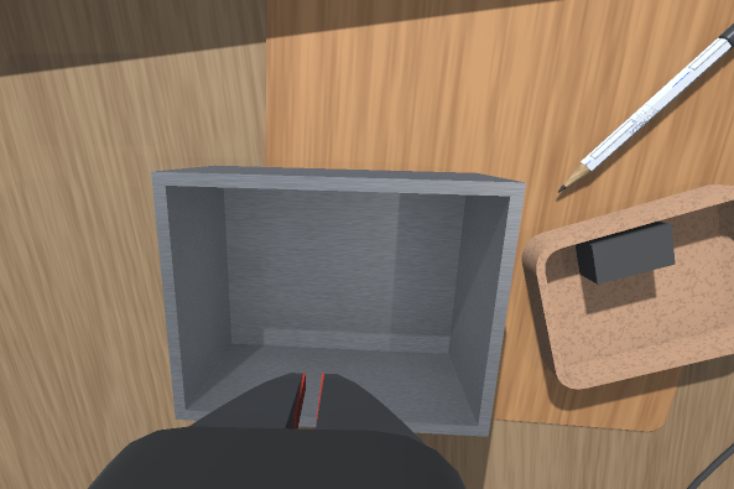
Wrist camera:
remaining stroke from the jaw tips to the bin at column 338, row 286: 12.6 cm.
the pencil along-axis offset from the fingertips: 10.8 cm.
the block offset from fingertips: 15.9 cm to the right / 3.0 cm up / 9.7 cm forward.
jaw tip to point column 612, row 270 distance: 18.3 cm.
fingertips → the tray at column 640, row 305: 22.1 cm.
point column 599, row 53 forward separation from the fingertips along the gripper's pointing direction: 11.6 cm.
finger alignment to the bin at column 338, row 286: 0.6 cm to the right / 0.4 cm up.
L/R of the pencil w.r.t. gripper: Right.
